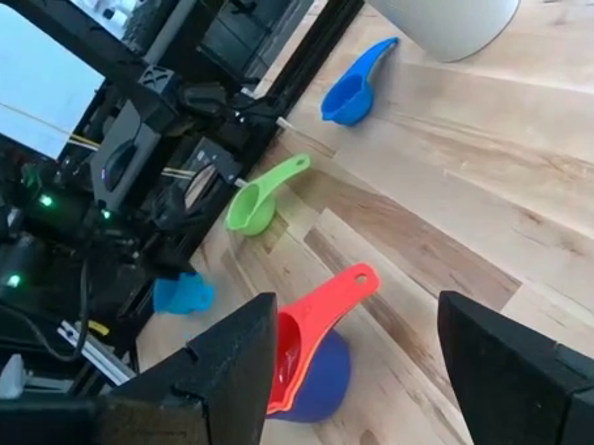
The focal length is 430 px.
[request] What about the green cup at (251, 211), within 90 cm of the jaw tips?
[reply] yes
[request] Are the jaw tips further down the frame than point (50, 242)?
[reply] yes
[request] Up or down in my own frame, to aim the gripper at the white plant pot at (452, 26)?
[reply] up
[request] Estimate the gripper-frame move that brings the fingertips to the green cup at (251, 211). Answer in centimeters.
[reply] left: 9.8, then down: 10.1, then forward: 41.3
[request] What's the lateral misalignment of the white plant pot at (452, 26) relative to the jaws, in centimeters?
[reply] right: 10.3
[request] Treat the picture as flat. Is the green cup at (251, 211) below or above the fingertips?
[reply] above
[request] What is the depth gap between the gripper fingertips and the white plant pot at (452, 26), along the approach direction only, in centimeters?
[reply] 31.6
